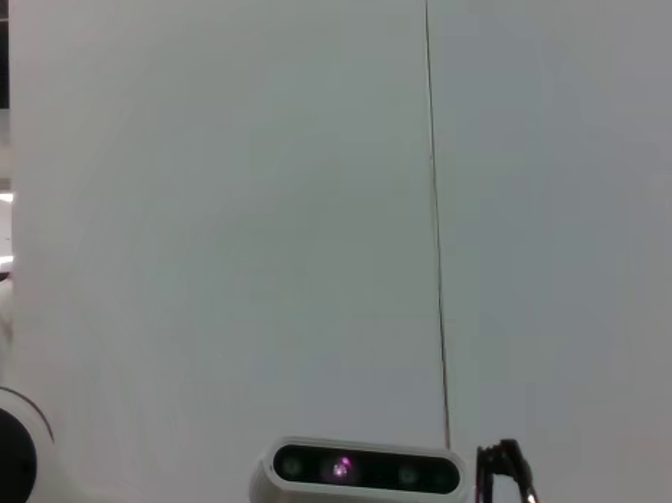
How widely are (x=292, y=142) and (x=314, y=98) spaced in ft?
0.151

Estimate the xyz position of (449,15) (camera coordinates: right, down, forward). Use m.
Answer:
(0.104, -0.217, 0.805)

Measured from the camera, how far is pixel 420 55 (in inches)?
31.70

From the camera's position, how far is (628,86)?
78.5cm

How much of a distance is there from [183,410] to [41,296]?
0.171 metres

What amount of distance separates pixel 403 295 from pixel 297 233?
0.113m

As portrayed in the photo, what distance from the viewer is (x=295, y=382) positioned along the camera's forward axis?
0.791 metres

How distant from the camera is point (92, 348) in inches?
31.97

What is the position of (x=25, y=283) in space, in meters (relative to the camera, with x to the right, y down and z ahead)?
(-0.290, 0.030, 0.823)

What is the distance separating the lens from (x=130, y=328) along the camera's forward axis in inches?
31.89

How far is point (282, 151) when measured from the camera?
810 mm

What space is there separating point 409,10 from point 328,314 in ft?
0.950

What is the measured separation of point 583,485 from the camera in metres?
0.759

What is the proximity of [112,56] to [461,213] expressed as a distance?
0.359 metres

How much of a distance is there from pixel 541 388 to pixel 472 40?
1.055 feet

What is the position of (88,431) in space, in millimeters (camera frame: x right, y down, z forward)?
(-228, 167, 807)

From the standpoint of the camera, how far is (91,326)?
0.814 m

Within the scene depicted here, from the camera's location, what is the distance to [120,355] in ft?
2.654
